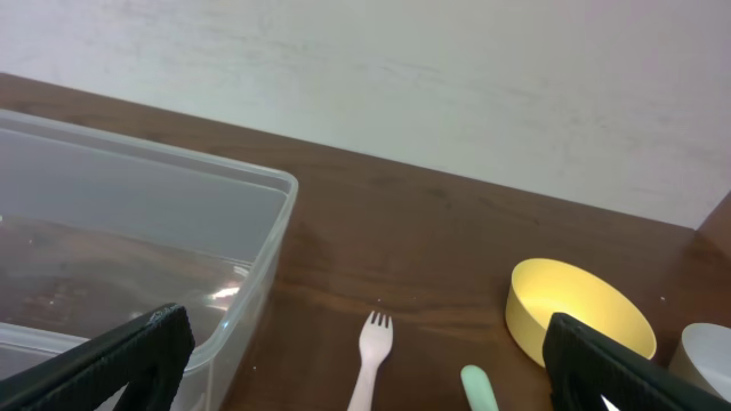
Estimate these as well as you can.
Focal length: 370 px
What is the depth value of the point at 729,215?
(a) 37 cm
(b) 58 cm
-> (b)
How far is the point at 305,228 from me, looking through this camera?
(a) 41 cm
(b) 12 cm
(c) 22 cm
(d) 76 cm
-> (a)
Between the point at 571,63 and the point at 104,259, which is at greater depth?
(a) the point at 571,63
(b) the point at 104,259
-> (a)
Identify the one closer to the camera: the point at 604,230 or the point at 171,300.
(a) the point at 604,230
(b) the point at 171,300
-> (b)
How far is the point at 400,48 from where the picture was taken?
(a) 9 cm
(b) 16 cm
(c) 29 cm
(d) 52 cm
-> (d)
